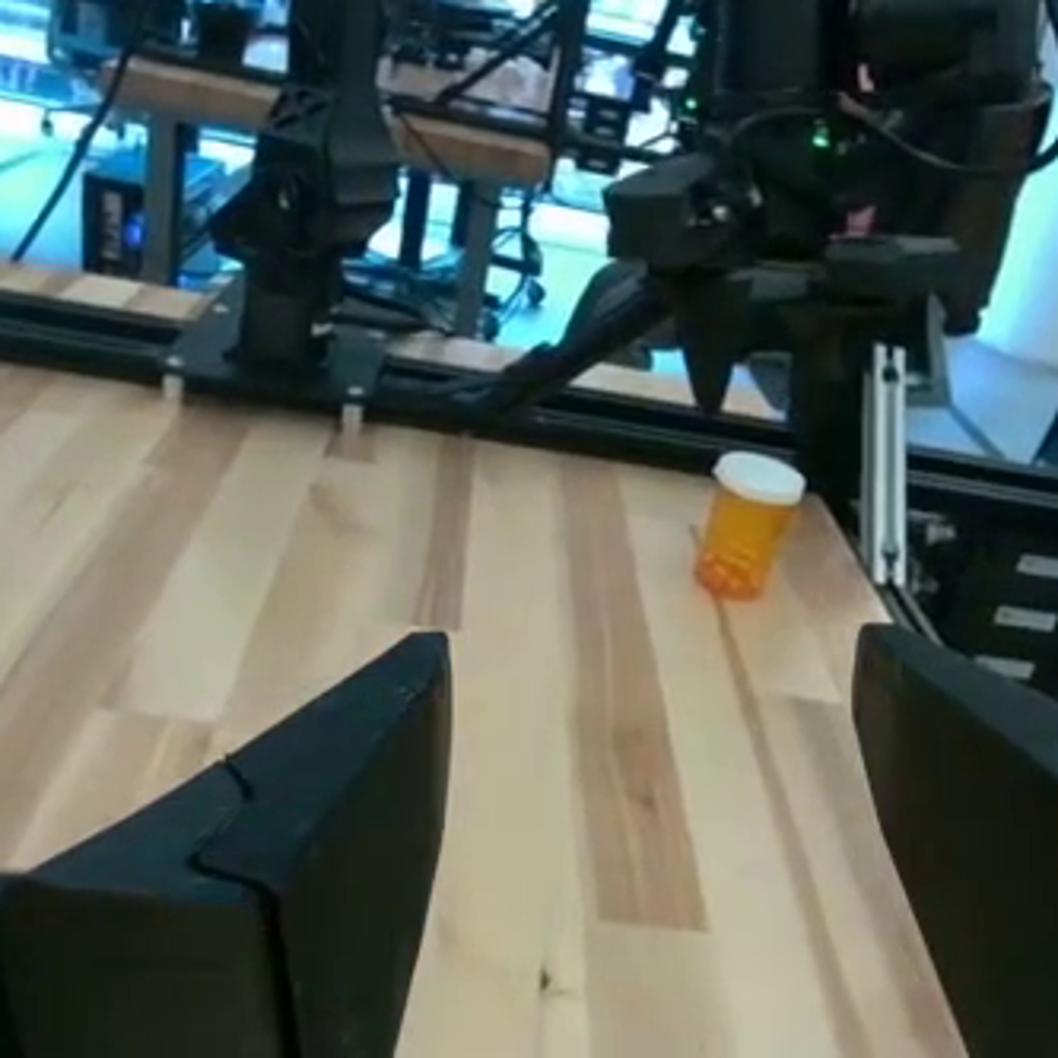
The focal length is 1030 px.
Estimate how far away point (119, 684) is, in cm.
38.9
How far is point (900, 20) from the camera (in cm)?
42.9
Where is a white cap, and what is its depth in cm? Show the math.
Location: (754, 474)
Edges: (715, 468), (802, 489)
Size in pixels = √((802 - 715)² + (489 - 468)²) = 89 px
Physical size ≈ 4.5 cm
Distance from the camera = focal length × physical size / size in pixels = 1030 × 4.5 / 89 = 52.1 cm
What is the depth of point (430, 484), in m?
0.587
